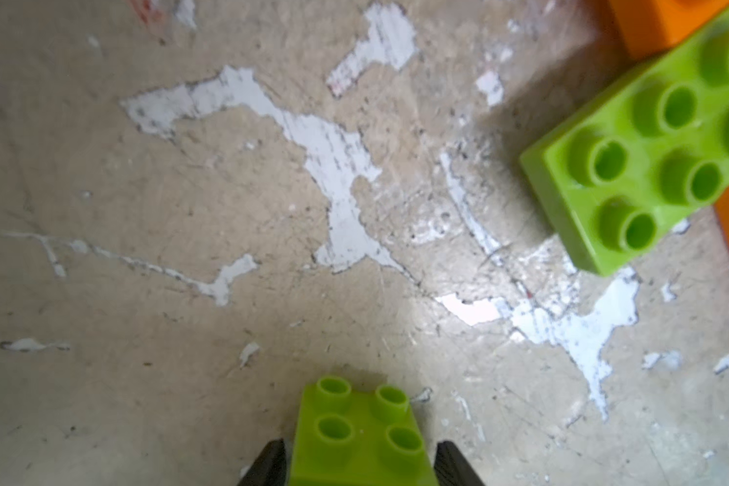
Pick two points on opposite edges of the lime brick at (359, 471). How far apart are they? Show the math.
Physical size ≈ 3.1 cm
Opposite edges: (291, 461), (437, 484)
Apparent size = sqrt((437 - 291)^2 + (484 - 461)^2) = 148 px
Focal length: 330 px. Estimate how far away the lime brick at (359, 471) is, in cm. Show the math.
Distance = focal length * physical size / apparent size = 330 * 3.1 / 148 = 6.9 cm
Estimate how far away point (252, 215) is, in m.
0.083
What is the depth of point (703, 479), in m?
0.120
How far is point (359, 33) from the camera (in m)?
0.076
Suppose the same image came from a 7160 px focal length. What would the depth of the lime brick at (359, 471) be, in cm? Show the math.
Distance = focal length * physical size / apparent size = 7160 * 3.1 / 148 = 150.0 cm
